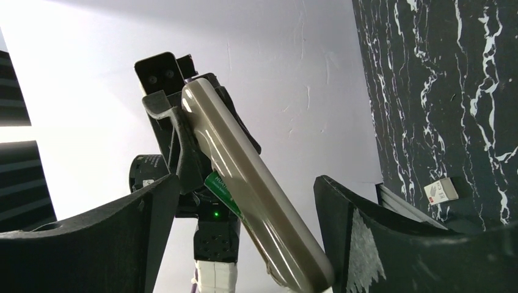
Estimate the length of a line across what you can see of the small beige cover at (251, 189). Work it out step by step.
Physical size ≈ 2.3 cm
Edges: (234, 201), (272, 176)
Size in pixels = √((272 − 234)² + (201 − 176)²) = 45 px
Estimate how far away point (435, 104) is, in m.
0.38
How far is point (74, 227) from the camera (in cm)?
7.4
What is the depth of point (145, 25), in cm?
70.1
